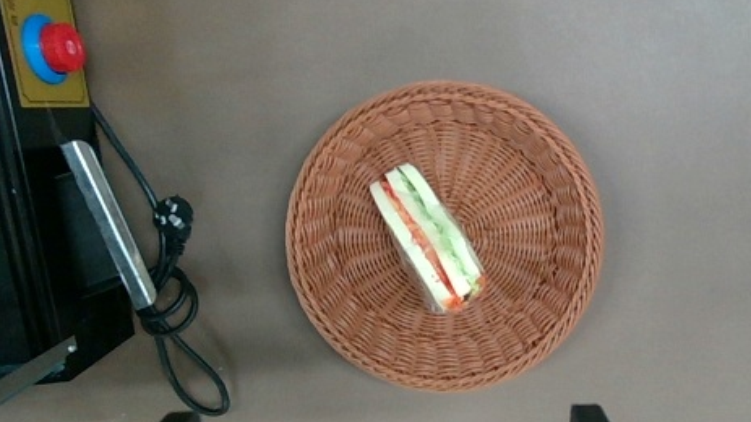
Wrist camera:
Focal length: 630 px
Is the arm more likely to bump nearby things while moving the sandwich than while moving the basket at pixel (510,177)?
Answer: No.
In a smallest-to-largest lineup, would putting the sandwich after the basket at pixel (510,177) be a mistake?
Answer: Yes.
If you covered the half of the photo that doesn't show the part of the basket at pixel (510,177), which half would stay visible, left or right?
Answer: Right.
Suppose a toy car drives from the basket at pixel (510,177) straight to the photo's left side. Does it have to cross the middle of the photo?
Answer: Yes.
